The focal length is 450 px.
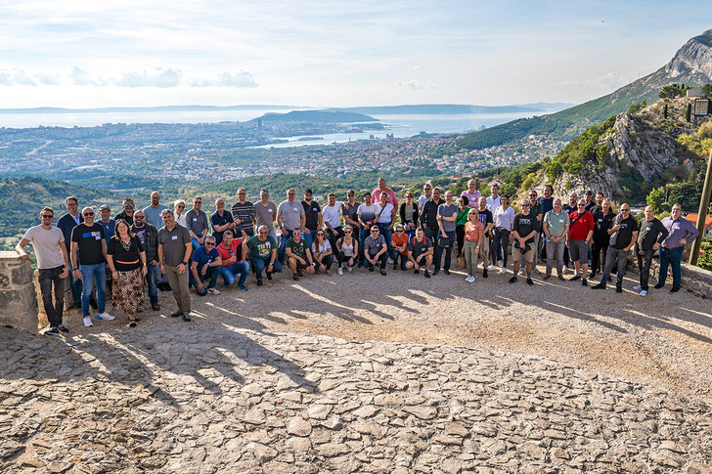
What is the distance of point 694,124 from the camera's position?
59.9 metres

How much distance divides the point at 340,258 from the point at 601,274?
6.06 meters

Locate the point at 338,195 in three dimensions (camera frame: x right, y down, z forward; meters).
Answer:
(-2.29, -5.49, 59.78)

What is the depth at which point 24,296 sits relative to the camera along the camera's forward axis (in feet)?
22.2

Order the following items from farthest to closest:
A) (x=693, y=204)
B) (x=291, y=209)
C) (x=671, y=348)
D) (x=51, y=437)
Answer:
(x=693, y=204), (x=291, y=209), (x=671, y=348), (x=51, y=437)

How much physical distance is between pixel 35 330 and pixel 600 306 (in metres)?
9.78

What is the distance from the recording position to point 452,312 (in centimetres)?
834

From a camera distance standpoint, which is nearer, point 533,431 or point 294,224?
point 533,431

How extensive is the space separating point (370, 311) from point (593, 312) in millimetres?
4120

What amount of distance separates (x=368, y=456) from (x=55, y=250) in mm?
5870

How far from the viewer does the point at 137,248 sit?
7523 mm

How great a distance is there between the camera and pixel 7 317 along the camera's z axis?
6680mm

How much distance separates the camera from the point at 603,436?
16.4 ft

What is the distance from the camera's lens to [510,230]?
10.3 m

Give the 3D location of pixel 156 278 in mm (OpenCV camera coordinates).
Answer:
(-4162, 859, 9359)

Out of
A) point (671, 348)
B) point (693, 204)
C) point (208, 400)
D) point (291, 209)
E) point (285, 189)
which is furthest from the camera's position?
point (285, 189)

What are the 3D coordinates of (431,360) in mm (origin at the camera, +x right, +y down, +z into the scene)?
(1084, 1762, 6398)

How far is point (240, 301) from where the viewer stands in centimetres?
877

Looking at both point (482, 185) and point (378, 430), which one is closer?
point (378, 430)

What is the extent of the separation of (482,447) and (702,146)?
68477mm

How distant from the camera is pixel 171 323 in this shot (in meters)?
7.59

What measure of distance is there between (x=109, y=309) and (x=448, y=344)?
6.08 metres

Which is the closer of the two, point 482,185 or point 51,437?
point 51,437
